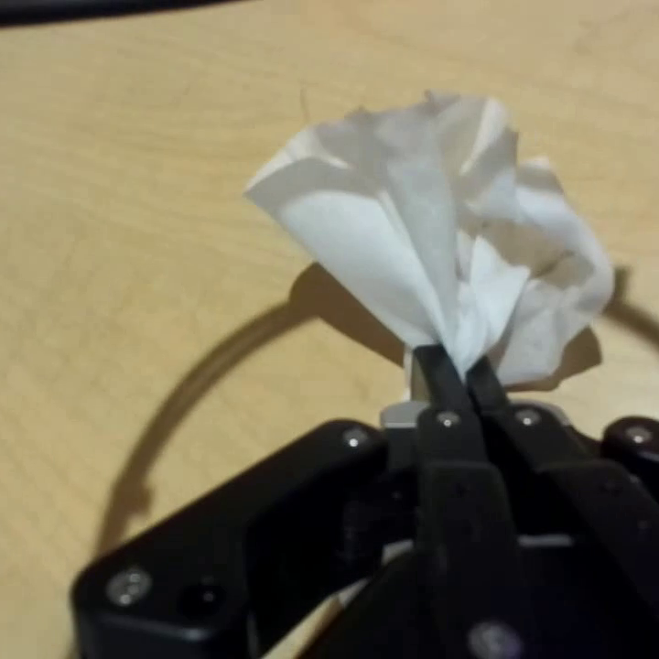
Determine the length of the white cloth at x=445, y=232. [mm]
Around 76 mm long.
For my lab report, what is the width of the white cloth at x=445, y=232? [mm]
It measures about 51 mm.
